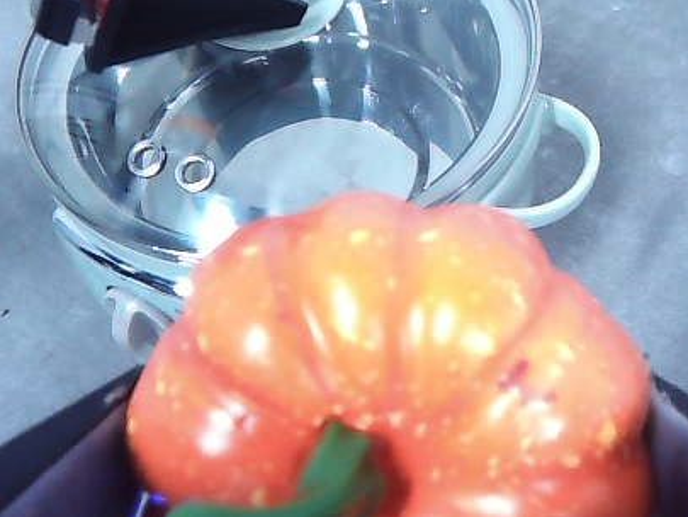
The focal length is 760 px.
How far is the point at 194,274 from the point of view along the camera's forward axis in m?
0.113

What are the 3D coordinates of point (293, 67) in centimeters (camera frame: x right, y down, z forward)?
(-3.1, -11.8, 47.0)

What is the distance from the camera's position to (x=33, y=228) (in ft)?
1.610

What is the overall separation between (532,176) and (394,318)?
0.267 metres

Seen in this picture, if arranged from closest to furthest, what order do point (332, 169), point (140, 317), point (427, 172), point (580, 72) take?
point (140, 317), point (427, 172), point (332, 169), point (580, 72)

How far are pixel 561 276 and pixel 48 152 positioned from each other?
11.34 inches

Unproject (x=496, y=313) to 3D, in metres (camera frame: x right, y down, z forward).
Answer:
(0.020, 0.007, 0.097)

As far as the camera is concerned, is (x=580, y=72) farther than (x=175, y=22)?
Yes

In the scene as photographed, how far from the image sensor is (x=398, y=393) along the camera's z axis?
0.309ft

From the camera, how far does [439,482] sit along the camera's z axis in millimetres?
95

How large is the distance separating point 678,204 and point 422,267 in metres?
0.394

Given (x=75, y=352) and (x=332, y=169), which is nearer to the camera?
(x=75, y=352)

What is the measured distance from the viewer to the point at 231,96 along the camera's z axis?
1.551 feet

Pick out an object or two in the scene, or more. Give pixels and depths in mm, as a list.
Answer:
- pumpkin (398,410): 94 mm

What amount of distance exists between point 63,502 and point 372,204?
5.5cm

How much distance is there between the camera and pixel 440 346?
95mm

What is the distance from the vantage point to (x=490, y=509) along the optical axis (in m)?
0.084

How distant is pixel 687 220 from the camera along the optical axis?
1.441 ft
